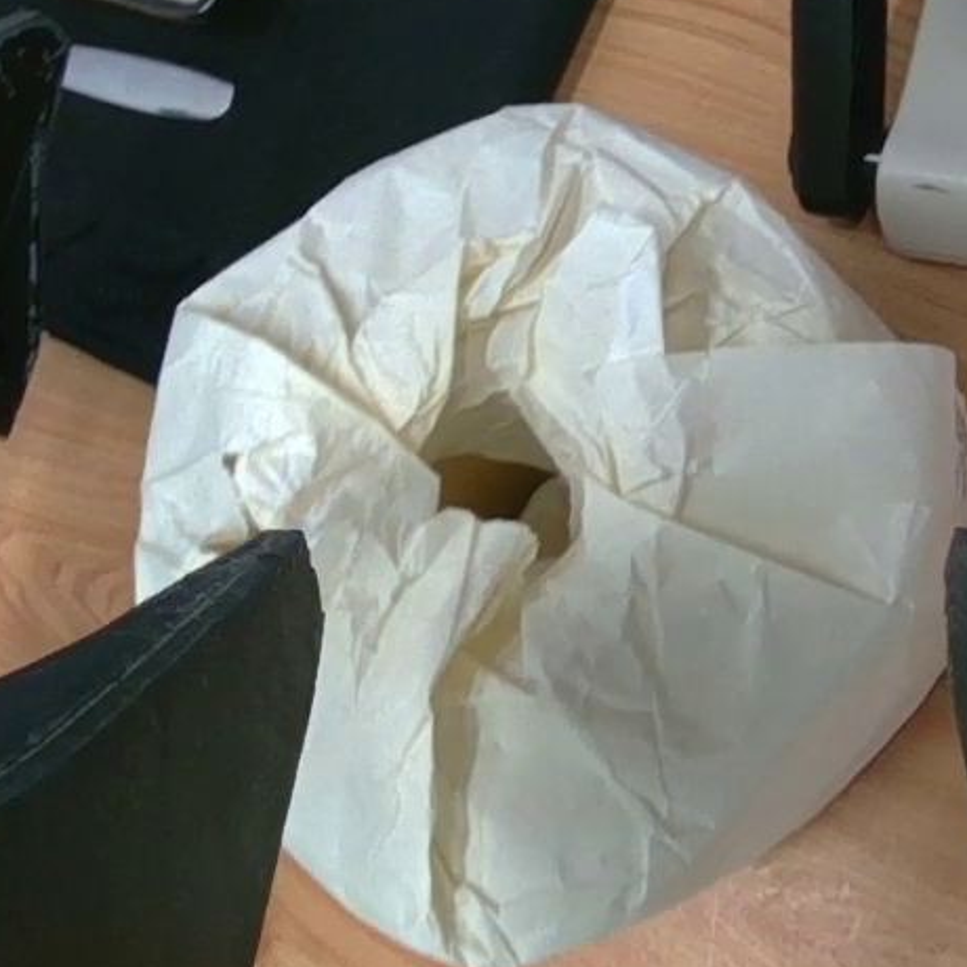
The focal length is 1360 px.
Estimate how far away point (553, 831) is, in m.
0.167
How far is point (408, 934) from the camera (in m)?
0.173
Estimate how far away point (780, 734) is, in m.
0.162
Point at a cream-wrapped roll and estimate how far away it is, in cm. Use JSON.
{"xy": [633, 650], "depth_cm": 16.3}
